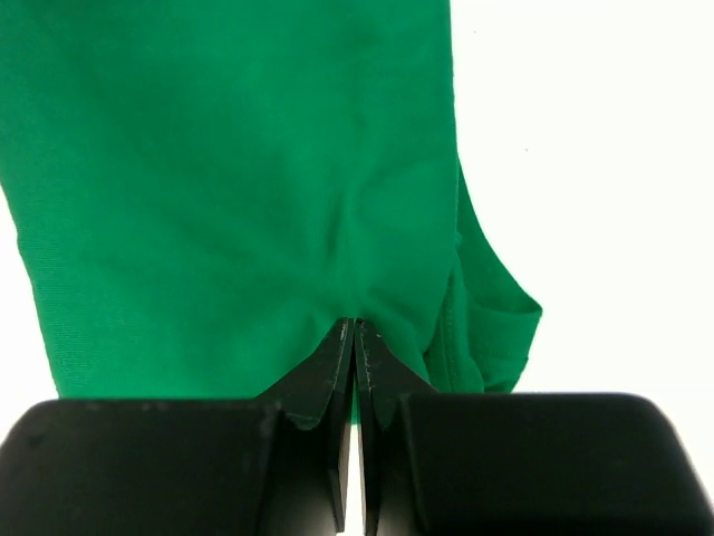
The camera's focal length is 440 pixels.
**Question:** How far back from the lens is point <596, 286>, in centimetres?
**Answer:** About 19.0 cm.

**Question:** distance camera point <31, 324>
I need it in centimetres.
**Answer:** 22.2 cm from the camera.

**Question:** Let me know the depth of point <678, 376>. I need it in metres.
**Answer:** Depth: 0.192 m.

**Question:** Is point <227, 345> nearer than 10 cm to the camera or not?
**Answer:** no

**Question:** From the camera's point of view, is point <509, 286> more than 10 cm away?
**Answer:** yes

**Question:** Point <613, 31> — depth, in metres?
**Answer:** Looks like 0.176 m.

